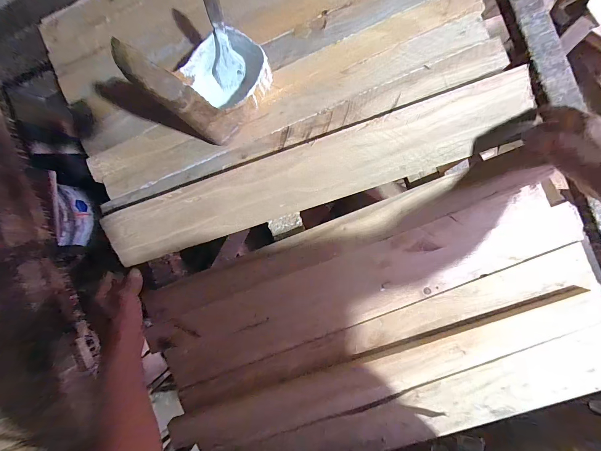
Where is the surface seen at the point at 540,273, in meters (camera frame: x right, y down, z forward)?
(0.386, 0.077, 0.438)

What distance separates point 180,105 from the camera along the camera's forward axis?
306 millimetres

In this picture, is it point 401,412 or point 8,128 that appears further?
point 8,128

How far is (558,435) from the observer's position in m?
0.420

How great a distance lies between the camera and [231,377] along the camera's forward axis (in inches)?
19.27

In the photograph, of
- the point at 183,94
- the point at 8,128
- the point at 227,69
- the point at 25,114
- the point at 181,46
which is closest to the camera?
the point at 183,94

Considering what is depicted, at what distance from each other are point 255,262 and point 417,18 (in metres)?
0.475

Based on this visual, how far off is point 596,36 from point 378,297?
1.075 m

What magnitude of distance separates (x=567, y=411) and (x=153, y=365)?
69.3 centimetres

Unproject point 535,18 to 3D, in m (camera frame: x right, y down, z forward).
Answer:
(0.383, -0.337, 0.443)

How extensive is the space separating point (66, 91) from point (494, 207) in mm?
781

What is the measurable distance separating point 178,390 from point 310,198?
42.1 centimetres

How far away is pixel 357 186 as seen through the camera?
1.480 ft

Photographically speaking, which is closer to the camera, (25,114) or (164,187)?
(164,187)

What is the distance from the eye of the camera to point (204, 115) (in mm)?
344

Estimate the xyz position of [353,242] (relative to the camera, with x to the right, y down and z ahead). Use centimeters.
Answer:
(8.7, 2.9, 45.0)

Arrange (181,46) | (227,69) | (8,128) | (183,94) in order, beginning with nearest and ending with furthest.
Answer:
(183,94), (227,69), (181,46), (8,128)

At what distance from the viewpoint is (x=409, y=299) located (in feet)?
1.482

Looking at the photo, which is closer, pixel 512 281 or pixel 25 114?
pixel 512 281

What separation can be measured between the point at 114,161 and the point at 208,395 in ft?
1.502

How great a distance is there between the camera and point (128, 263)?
1.584 feet

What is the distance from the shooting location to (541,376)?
0.434 metres

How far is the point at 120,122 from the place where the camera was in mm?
488
